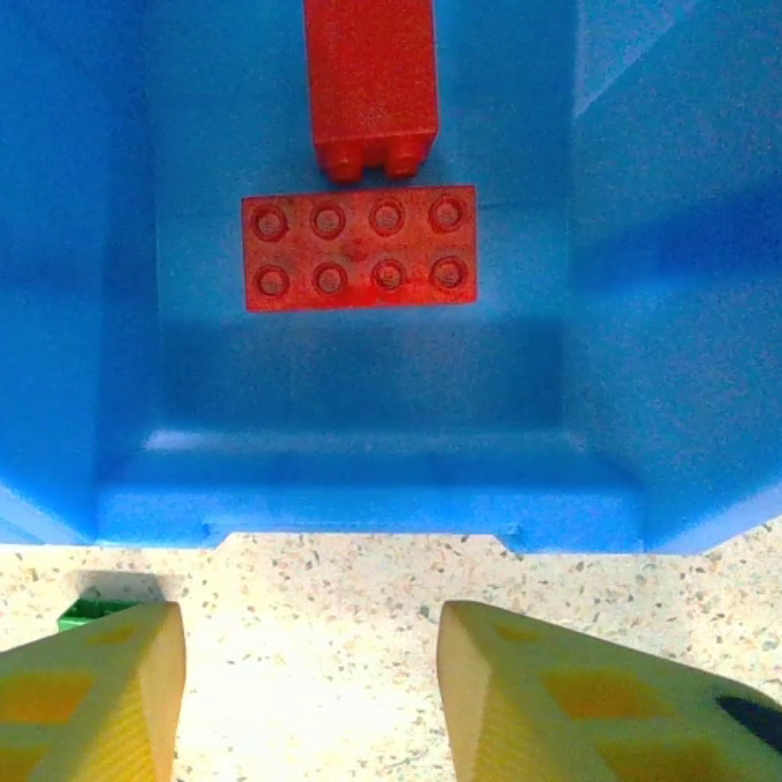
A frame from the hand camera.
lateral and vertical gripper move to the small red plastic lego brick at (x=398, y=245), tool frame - 25 mm to the right and 33 mm up.
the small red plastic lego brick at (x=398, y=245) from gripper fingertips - 113 mm.
